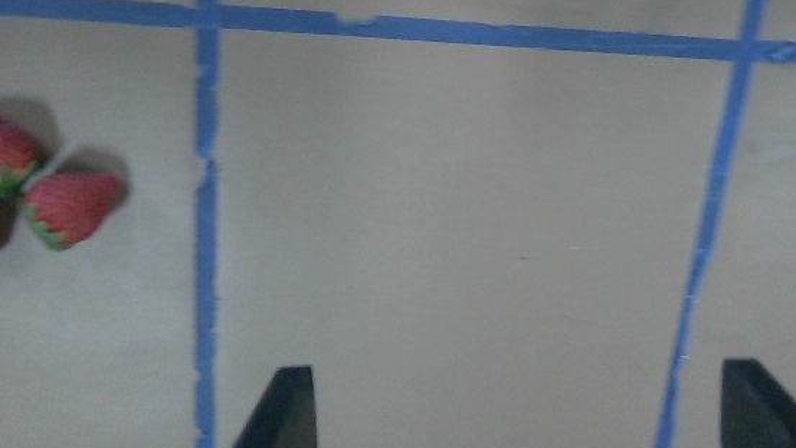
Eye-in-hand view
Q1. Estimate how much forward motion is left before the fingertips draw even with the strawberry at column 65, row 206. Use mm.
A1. 112 mm

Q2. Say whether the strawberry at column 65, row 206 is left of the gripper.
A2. Yes

